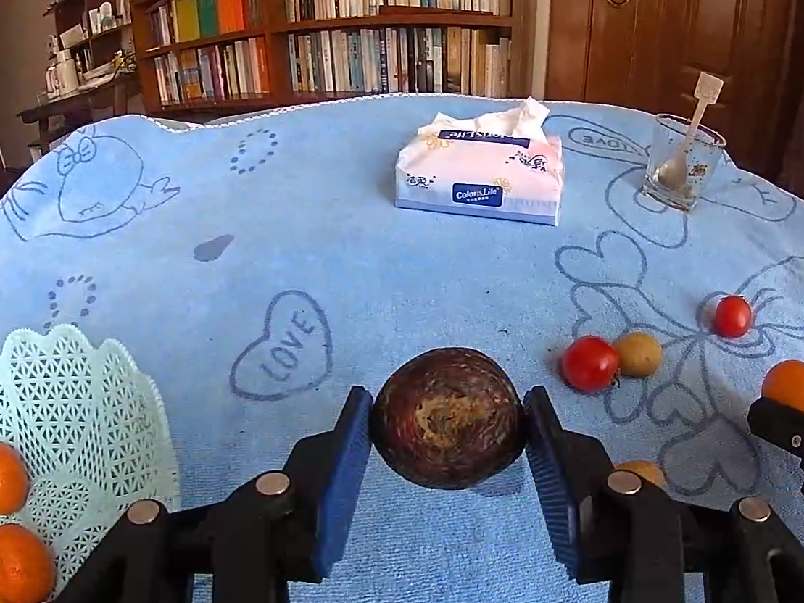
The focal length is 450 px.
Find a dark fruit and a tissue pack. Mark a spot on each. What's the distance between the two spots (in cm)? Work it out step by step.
Dark fruit: at (447, 416), depth ~ 10.9 cm
Tissue pack: at (491, 164), depth ~ 32.2 cm
Difference in the image plane ~ 12.8 cm
Depth difference = 32.2 - 10.9 = 21.3 cm
Total distance = sqrt(difference in the image plane**2 + depth difference**2) = sqrt(12.8**2 + 21.3**2) = 24.9 cm
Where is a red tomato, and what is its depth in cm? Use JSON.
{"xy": [588, 364], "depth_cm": 21.2}
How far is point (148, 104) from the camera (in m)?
1.552
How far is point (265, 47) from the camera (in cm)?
128.9
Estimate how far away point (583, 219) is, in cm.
34.3
